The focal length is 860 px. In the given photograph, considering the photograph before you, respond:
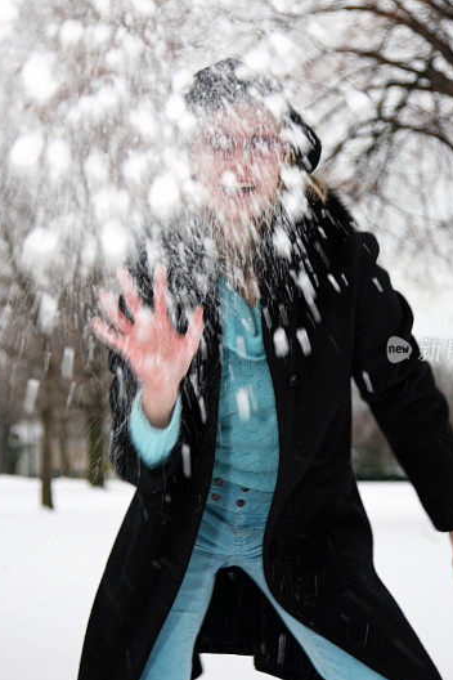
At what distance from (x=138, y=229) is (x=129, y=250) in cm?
80

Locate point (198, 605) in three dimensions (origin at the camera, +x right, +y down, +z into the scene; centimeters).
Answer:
(-6, 55, 176)

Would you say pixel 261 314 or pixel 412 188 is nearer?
pixel 261 314

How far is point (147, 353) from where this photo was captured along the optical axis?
163 cm

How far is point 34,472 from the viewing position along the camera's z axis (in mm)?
37900

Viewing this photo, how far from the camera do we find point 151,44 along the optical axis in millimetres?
4181

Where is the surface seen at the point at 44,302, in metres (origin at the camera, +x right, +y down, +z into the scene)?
(-0.83, -0.17, 3.93)

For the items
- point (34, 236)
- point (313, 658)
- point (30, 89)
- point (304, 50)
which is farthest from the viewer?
point (304, 50)

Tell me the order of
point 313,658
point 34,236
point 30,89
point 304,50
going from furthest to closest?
1. point 304,50
2. point 34,236
3. point 30,89
4. point 313,658

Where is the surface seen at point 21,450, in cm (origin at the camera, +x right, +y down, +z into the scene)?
(-902, 484, 3777)

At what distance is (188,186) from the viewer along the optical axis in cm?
210

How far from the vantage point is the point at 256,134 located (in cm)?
186

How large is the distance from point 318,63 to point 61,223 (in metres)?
6.56

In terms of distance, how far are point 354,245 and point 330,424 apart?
409mm

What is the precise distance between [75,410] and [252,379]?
19686mm

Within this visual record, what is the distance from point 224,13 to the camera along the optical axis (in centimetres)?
474

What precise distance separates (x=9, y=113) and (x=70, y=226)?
1.89 ft

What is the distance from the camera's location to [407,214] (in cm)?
1061

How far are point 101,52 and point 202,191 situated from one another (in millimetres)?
2504

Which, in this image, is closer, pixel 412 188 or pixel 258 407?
pixel 258 407

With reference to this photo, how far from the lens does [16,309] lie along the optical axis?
16.9ft

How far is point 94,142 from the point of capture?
13.3 feet

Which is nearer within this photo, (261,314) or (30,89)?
(261,314)
